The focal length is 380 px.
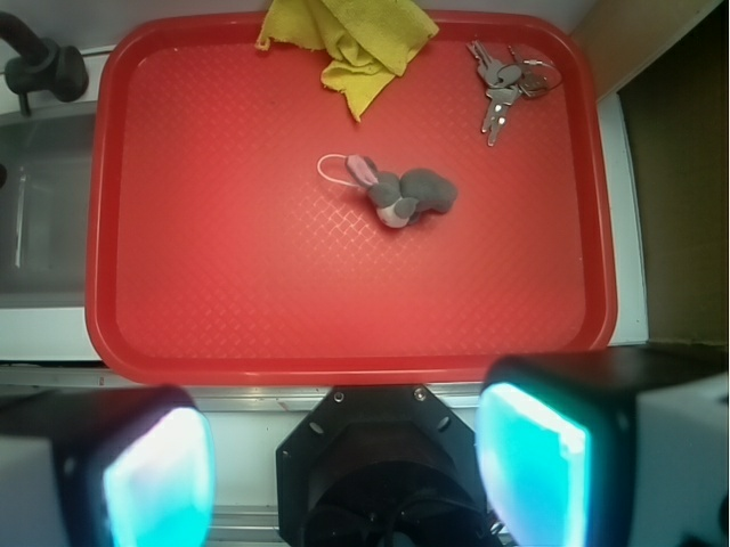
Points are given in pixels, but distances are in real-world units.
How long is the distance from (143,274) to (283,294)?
0.113 meters

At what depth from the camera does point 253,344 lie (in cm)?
29.1

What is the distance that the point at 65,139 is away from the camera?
0.991 ft

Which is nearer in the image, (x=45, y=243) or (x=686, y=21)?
(x=686, y=21)

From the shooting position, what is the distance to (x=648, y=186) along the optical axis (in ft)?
0.968

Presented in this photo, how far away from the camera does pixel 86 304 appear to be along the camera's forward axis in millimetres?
279

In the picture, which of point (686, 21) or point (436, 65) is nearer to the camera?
point (686, 21)

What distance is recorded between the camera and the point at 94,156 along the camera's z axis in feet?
0.951

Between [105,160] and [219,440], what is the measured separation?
24.0 cm

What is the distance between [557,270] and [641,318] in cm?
8.6

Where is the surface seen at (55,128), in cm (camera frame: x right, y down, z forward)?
(-25.2, -13.0, 30.3)

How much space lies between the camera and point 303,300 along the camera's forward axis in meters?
0.294

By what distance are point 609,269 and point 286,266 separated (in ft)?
0.845

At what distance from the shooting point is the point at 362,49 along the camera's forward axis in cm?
29.3

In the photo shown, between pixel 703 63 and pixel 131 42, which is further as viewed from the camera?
pixel 131 42

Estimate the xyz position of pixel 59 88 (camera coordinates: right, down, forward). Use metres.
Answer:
(-0.241, -0.160, 0.290)

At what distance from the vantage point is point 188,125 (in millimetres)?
303

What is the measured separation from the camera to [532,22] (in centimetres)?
29.9

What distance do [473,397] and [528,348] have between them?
5.9 centimetres

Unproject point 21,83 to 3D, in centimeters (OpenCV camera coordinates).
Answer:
(-26.8, -16.1, 27.6)

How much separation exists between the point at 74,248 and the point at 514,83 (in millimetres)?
391
